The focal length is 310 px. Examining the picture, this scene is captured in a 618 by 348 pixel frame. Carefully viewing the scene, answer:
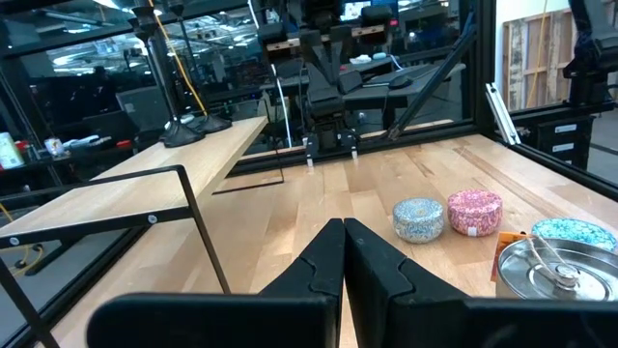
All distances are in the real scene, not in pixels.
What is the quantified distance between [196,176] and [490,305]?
1.058 ft

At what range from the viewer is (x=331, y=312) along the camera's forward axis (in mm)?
36

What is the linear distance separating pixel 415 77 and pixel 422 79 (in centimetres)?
3.4

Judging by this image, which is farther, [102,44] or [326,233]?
[102,44]

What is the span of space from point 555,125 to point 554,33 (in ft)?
10.310

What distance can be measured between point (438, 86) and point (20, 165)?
8.751 feet

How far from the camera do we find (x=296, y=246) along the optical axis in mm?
442

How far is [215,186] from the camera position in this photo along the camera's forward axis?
0.308 metres

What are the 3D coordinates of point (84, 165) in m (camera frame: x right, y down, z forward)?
(-1.619, -0.082, 2.203)

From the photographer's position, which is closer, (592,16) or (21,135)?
(592,16)

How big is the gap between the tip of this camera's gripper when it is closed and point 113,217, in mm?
239

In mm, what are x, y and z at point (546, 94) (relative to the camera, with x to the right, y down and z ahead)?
(2365, -838, 3122)

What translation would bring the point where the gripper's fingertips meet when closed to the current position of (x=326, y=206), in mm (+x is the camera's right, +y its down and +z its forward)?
(16, 31, 431)

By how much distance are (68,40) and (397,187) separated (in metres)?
3.251

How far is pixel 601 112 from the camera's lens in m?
0.711

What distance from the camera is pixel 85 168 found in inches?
87.09

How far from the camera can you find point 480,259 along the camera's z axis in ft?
1.138

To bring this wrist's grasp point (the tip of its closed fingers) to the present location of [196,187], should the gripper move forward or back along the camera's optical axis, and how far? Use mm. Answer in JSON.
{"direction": "forward", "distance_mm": 184}

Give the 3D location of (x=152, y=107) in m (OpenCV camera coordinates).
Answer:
(-1.175, -0.511, 2.286)

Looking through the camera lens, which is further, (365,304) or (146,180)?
(146,180)

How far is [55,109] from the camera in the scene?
268.1cm

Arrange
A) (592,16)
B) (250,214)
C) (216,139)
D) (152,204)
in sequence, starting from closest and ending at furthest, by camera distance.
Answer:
(152,204)
(216,139)
(250,214)
(592,16)

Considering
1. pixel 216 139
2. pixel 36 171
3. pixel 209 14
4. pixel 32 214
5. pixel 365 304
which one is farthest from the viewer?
pixel 209 14

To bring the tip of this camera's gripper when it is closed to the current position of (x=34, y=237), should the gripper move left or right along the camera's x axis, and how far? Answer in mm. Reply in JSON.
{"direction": "left", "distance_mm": 254}

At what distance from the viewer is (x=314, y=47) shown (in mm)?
442

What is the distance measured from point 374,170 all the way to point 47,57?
327.3cm

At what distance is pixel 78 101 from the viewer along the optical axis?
2709mm
